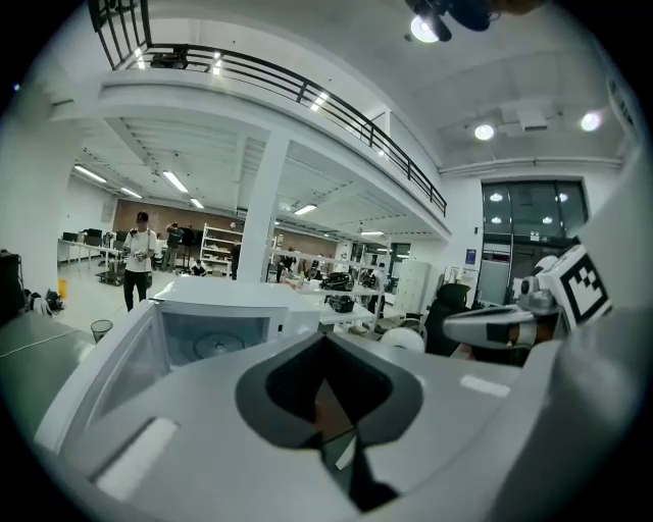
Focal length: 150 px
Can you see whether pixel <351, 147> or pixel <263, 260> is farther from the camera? Pixel <351, 147>
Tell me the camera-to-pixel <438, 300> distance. ~1.02 m
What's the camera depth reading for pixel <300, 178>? ~2.67 m
